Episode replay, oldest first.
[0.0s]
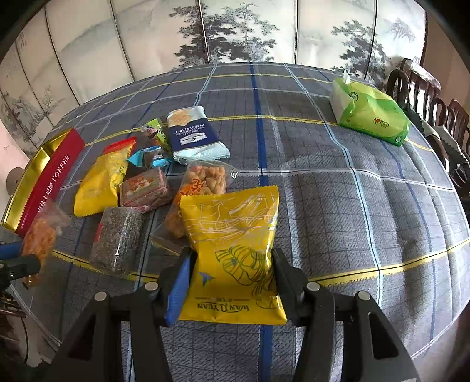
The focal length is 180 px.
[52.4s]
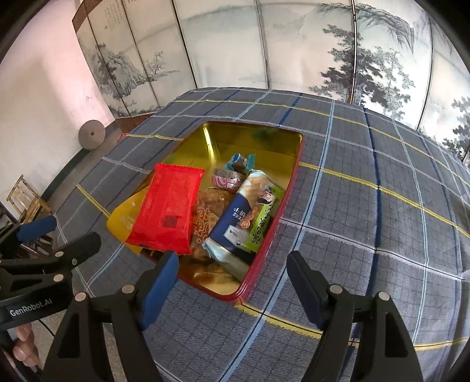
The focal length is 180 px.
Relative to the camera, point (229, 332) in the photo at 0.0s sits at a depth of 10 cm.
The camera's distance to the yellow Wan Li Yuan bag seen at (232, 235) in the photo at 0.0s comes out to 11 cm.
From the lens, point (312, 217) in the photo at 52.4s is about 21 cm away.
